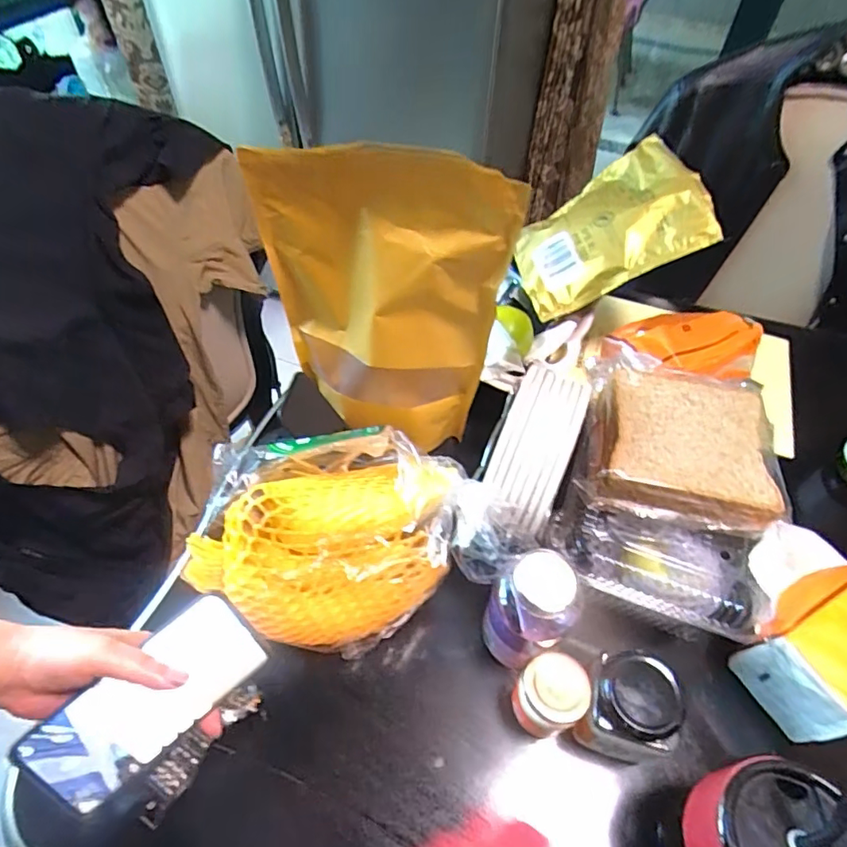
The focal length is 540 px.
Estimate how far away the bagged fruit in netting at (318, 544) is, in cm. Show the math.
Opposite edges: (184, 578), (448, 540)
Actual size ≈ 23.0 cm
Apparent size = √((448 − 184)² + (578 − 540)²) = 267 px
Distance from the camera = focal length × actual size / apparent size = 540 × 23.0 / 267 = 46.5 cm
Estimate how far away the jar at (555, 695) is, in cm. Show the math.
Opposite edges: (550, 650), (550, 736)
Actual size ≈ 6.8 cm
Apparent size = 736 − 650 = 86 px
Distance from the camera = focal length × actual size / apparent size = 540 × 6.8 / 86 = 42.7 cm
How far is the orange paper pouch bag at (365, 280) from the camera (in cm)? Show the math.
Opposite edges: (422, 149), (424, 451)
Actual size ≈ 27.9 cm
Apparent size = √((424 − 422)² + (451 − 149)²) = 302 px
Distance from the camera = focal length × actual size / apparent size = 540 × 27.9 / 302 = 49.9 cm
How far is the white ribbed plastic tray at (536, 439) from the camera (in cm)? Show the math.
Opposite edges: (581, 379), (525, 533)
Actual size ≈ 14.0 cm
Apparent size = √((581 − 525)² + (533 − 379)²) = 164 px
Distance from the camera = focal length × actual size / apparent size = 540 × 14.0 / 164 = 46.1 cm
